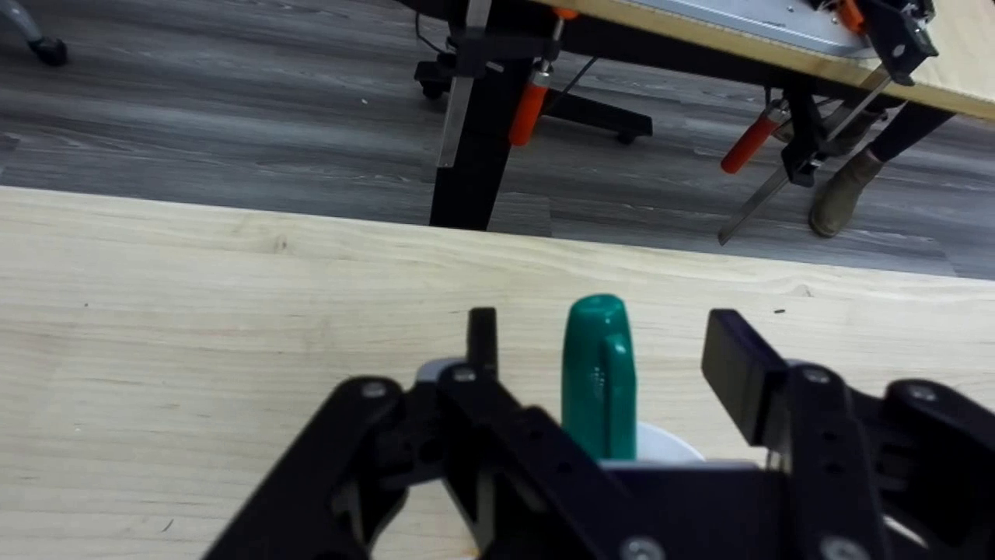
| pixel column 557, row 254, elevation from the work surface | 0.0 centimeters. |
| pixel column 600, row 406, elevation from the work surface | 10.2 centimeters. |
